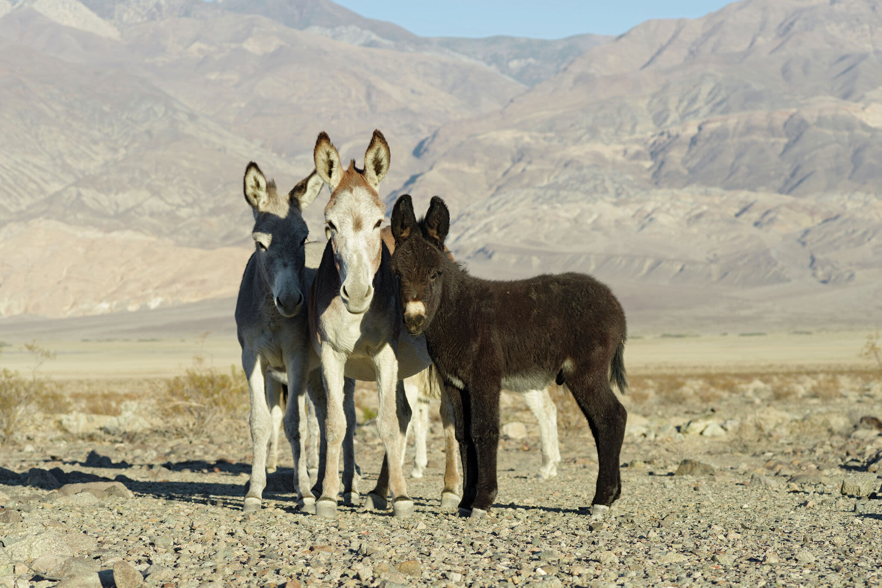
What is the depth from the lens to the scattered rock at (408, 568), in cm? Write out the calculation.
Edges: (396, 570), (421, 567)
True size across the view ≈ 17.7 cm
Apparent size = √((421 − 396)² + (570 − 567)²) = 25 px
Focal length ≈ 820 px
Distance from the camera = focal length × true size / apparent size = 820 × 17.7 / 25 = 580.6 cm
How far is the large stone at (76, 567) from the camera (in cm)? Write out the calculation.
Edges: (53, 571), (98, 564)
True size across the view ≈ 33.3 cm
Apparent size = √((98 − 53)² + (571 − 564)²) = 46 px
Distance from the camera = focal length × true size / apparent size = 820 × 33.3 / 46 = 593.6 cm
